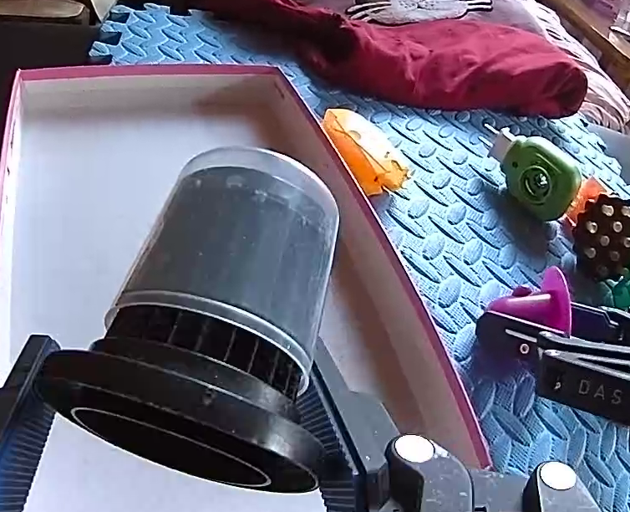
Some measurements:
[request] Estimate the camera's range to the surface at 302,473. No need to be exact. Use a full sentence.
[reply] The surface at 302,473 is at a depth of 8 centimetres.
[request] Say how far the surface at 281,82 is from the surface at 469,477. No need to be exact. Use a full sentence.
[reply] distance from the surface at 281,82 to the surface at 469,477 is roughly 32 centimetres
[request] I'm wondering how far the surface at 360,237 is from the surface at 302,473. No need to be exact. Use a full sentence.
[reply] Measured point to point, the surface at 302,473 and the surface at 360,237 are 21 centimetres apart.
